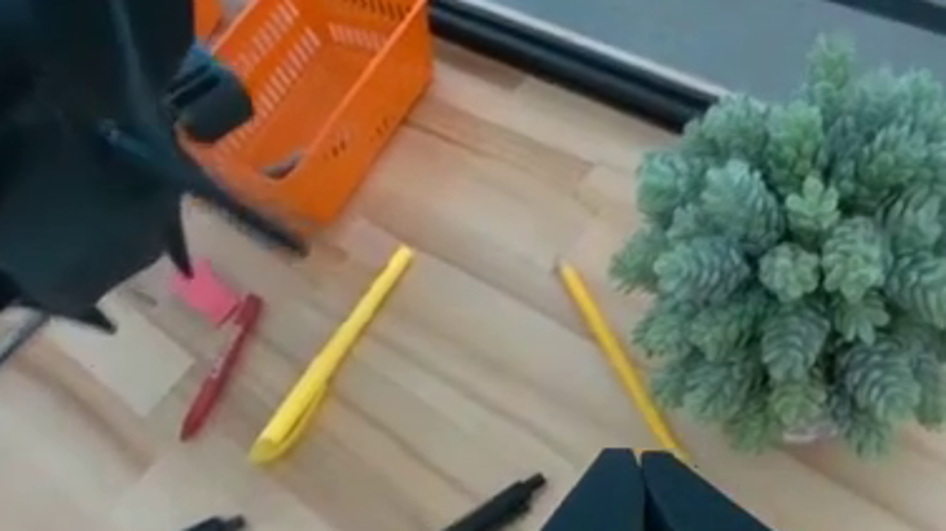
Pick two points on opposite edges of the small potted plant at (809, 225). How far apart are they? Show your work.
Physical span: about 12.5 cm
Edges: (768, 105), (887, 449)
Span in pixels = sqrt((887 - 768)^2 + (449 - 105)^2) = 364 px
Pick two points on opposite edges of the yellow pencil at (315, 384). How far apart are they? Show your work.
Physical span: about 13.5 cm
Edges: (260, 462), (411, 251)
Span in pixels = sqrt((411 - 260)^2 + (462 - 251)^2) = 259 px
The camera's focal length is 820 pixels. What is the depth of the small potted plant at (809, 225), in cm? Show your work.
Depth = focal length * physical span / span in pixels = 820 * 12.5 / 364 = 28.2 cm
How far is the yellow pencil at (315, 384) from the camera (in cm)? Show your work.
Depth = focal length * physical span / span in pixels = 820 * 13.5 / 259 = 42.7 cm
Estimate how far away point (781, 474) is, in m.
0.358
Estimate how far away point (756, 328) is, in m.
0.278
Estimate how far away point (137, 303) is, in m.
0.478
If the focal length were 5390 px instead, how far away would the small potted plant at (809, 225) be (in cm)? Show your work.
Depth = focal length * physical span / span in pixels = 5390 * 12.5 / 364 = 185.1 cm
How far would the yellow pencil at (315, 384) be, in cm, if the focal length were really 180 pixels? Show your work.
Depth = focal length * physical span / span in pixels = 180 * 13.5 / 259 = 9.4 cm
